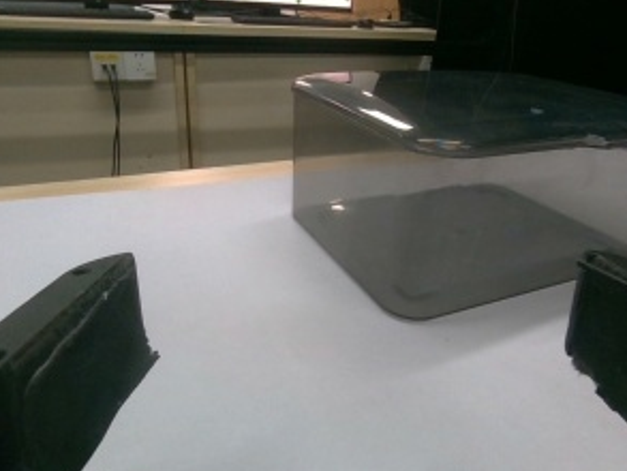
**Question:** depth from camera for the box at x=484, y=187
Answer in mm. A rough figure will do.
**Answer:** Approximately 226mm

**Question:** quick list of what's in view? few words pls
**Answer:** clear grey plastic box, gripper fingers, wall socket with cables

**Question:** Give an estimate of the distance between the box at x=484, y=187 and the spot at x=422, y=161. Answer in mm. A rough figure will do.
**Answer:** Approximately 35mm

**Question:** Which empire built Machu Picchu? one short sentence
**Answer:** The Inca Empire built Machu Picchu.

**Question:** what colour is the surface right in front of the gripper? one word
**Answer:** White

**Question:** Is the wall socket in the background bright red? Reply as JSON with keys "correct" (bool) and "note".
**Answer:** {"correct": false, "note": "the socket is white, not red"}

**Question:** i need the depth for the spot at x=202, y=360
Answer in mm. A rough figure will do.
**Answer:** Approximately 219mm

